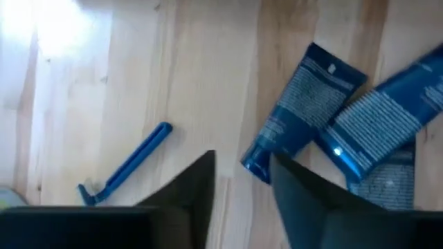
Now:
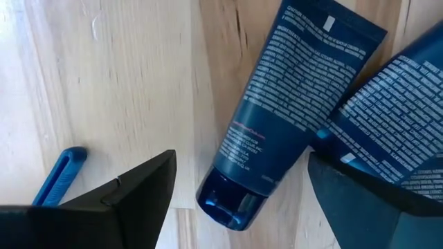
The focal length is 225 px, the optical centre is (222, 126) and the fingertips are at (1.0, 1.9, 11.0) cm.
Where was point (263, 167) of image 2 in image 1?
[284, 142]
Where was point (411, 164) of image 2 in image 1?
[377, 156]
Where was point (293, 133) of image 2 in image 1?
[304, 126]
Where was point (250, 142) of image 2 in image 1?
[278, 127]
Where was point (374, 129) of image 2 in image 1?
[354, 132]
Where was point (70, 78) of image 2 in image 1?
[174, 83]
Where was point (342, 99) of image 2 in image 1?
[337, 112]
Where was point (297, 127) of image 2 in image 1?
[307, 123]
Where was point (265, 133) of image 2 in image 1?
[286, 122]
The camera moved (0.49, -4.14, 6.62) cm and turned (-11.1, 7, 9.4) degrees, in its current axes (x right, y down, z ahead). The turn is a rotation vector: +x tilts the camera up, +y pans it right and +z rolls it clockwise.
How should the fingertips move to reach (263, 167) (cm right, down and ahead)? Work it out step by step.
Same point in image 1: (284, 142)
Lens distortion: small
Corrected for the turn = (284, 142) rotated by (11.1, -7, -9.4) degrees = (254, 91)
Disparity in y = 91 - 167 = -76 px
Pixels from centre = 91 - 126 = -35 px
Depth = (focal length × move down - pixels from centre × move ahead) / disparity = (225 × (-4.14) - (-35) × 6.62) / (-76) = (-931.5 - (-231.7)) / (-76) = -699.8 / (-76) = 9.2 cm
Right of the camera = (x - centre x) × depth / focal length = (263 - 222) × 9.2 / 225 = 1.7 cm
Down from the camera = (y - centre y) × depth / focal length = (167 - 126) × 9.2 / 225 = 1.7 cm
Offset = (right, down, depth) - fingertips = (1.7, 1.7, 9.2) - (1.0, 1.9, 11.0) = (0.7, -0.2, -1.8) cm
If I closed now, would that point be between the fingertips? yes
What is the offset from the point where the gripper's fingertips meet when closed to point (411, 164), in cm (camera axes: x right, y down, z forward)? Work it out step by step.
Same point in image 1: (377, 156)
Lens distortion: small
Corrected for the turn = (377, 156) rotated by (11.1, -7, -9.4) degrees = (339, 90)
Disparity in y = 90 - 164 = -74 px
Pixels from centre = 90 - 126 = -36 px
Depth = (focal length × move down - pixels from centre × move ahead) / disparity = (225 × (-4.14) - (-36) × 6.62) / (-74) = (-931.5 - (-238.32)) / (-74) = -693.18 / (-74) = 9.4 cm
Right of the camera = (x - centre x) × depth / focal length = (411 - 222) × 9.4 / 225 = 7.9 cm
Down from the camera = (y - centre y) × depth / focal length = (164 - 126) × 9.4 / 225 = 1.6 cm
Offset = (right, down, depth) - fingertips = (7.9, 1.6, 9.4) - (1.0, 1.9, 11.0) = (6.9, -0.3, -1.6) cm
If I closed now, would that point be between the fingertips? no
